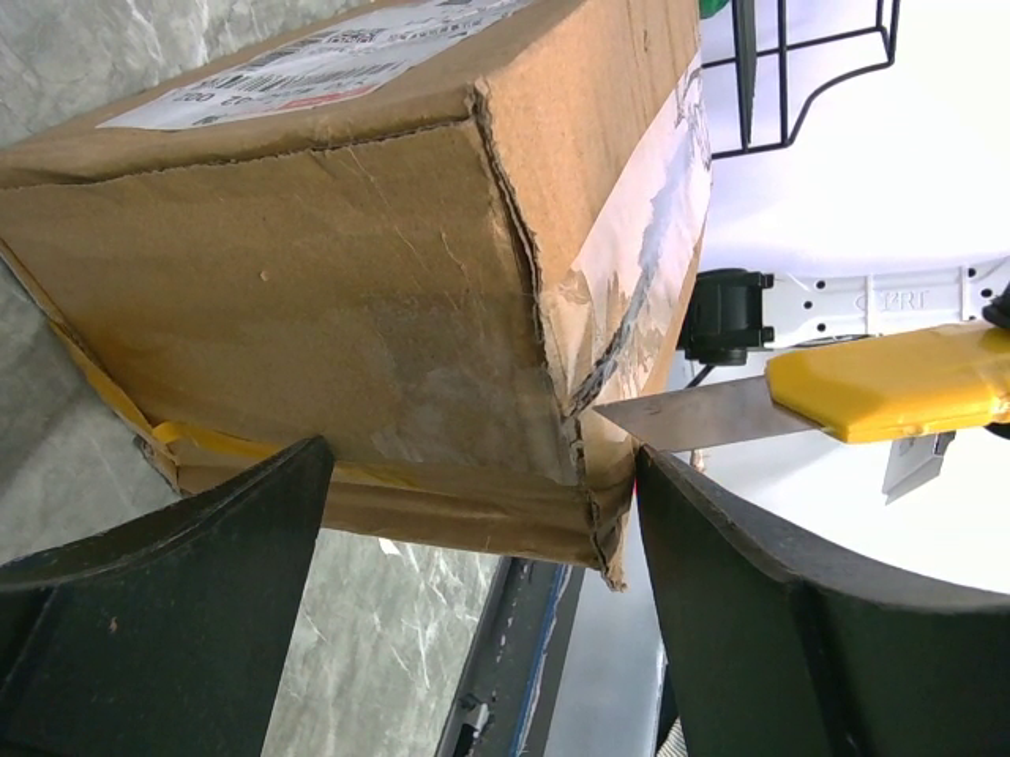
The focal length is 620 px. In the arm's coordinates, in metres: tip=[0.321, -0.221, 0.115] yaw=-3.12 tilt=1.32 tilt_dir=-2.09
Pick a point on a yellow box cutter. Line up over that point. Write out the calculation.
Yellow box cutter: pixel (923, 382)
Going straight down, the gripper lands at: (478, 455)
Error right in the picture ≈ -0.019 m (measured in the arm's xy plane; from this camera angle, the point appears right of the landing spot)
Error up in the picture ≈ 0.012 m
Picture right, in the arm's axes = (cos(yaw), sin(yaw)) = (cos(-3.12), sin(-3.12)) = (-1.000, -0.022)
Picture up, in the arm's axes = (-sin(yaw), cos(yaw)) = (0.022, -1.000)
Move = error right × picture right + error up × picture up = -0.019 × (-1.000, -0.022) + 0.012 × (0.022, -1.000) = (0.019, -0.012) m
New position = tip + move = (0.321, -0.221) + (0.019, -0.012) = (0.340, -0.233) m
Distance to move = √(0.019² + (-0.012)²) = 0.022 m
Lined up before moving (within 0.02 m)? 0.022 ≥ 0.02, so no
